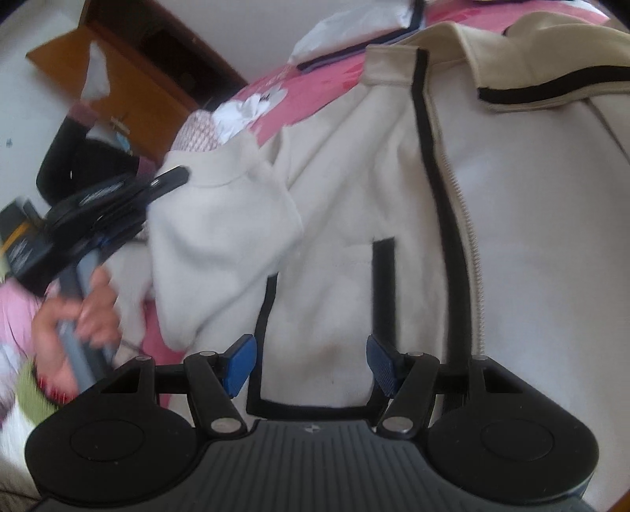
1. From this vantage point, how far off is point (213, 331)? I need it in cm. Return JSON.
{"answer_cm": 26.1}
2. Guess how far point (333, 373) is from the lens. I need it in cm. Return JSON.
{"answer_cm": 18.0}
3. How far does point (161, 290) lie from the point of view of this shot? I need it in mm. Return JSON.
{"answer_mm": 233}
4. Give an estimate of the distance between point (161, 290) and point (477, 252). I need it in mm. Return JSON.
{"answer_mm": 241}
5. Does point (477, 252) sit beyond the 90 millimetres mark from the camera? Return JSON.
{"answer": true}
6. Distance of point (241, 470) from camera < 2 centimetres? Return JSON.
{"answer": false}
